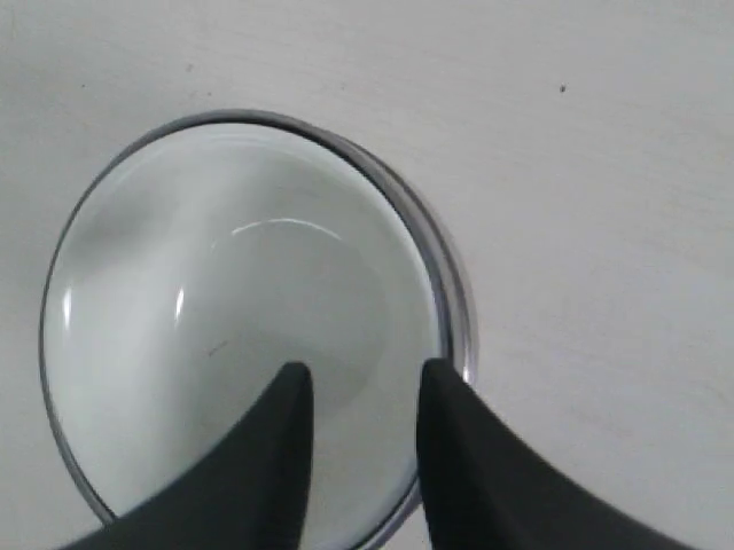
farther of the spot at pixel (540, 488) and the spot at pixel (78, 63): the spot at pixel (78, 63)
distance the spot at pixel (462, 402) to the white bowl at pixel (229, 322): 0.146 meters
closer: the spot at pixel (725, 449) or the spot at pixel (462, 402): the spot at pixel (462, 402)
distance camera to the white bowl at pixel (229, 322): 0.224 meters
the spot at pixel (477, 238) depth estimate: 0.219 meters
